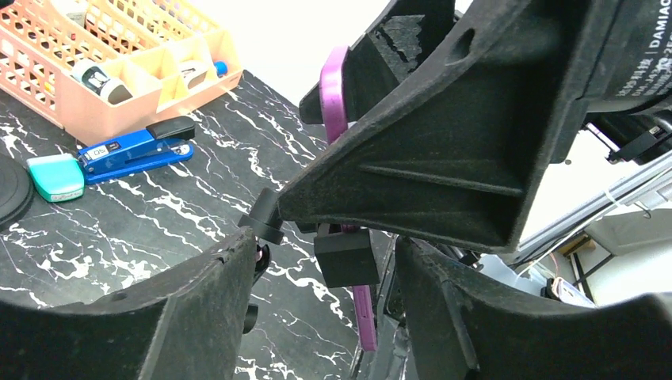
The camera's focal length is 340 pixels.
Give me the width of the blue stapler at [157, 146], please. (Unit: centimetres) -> approx. 5.2 cm
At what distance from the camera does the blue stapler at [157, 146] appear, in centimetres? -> approx. 45.0 cm
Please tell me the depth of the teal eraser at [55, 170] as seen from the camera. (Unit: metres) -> approx. 0.375 m
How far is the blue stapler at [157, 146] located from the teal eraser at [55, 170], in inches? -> approx. 4.5 in
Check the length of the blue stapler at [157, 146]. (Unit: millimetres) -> approx. 142 mm
